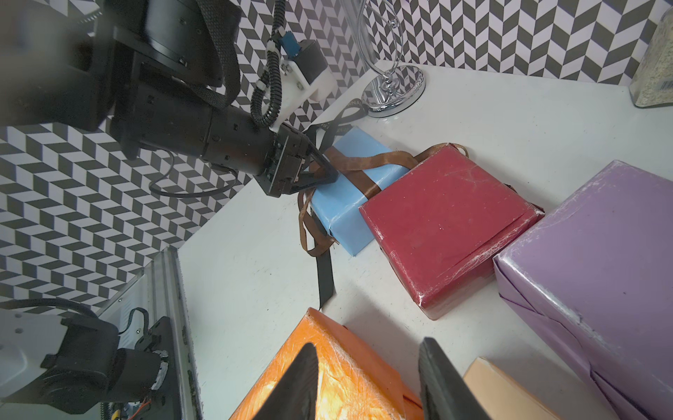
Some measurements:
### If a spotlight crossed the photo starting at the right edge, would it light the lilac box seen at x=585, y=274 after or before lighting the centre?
before

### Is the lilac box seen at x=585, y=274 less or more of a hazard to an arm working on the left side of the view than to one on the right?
less

